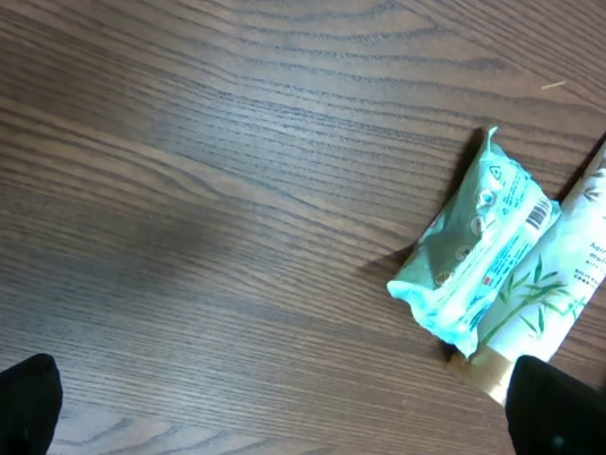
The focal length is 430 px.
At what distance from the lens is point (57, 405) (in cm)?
9.0

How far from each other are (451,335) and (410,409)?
0.075 m

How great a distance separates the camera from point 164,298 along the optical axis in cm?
24.7

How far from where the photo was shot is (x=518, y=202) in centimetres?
27.3

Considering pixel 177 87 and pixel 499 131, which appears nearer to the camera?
pixel 177 87

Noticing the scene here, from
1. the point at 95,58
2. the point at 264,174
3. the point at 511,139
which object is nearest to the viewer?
the point at 95,58

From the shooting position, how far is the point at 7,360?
230 mm

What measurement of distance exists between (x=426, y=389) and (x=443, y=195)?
143 mm

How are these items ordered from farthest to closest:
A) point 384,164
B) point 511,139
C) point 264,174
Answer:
point 511,139 → point 384,164 → point 264,174

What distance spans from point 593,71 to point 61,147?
0.336m

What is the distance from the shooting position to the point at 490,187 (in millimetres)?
271

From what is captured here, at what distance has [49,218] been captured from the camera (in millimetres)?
220

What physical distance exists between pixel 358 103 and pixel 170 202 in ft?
0.405

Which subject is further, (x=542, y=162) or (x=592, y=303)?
(x=592, y=303)

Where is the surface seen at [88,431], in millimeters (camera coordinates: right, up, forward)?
(-131, -125, 253)

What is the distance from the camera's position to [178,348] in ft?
0.843

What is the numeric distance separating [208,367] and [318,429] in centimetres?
9.4

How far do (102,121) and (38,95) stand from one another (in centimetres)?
3.2

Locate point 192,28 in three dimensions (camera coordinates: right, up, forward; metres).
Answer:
(-0.058, 0.104, 0.219)

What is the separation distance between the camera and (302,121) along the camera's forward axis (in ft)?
0.810

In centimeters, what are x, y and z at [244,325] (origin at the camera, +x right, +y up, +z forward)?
(-3.7, -6.1, 26.5)

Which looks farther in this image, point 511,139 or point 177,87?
point 511,139

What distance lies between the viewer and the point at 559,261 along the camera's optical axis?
30.3 cm
